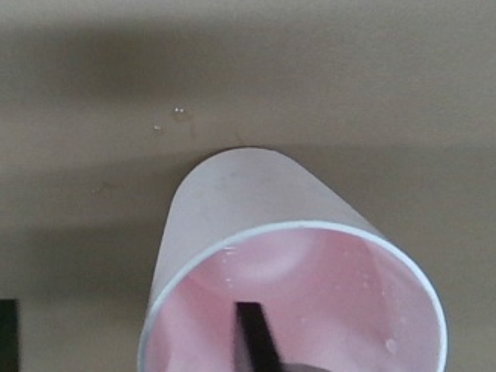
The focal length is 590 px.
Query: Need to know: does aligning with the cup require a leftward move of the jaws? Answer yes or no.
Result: No
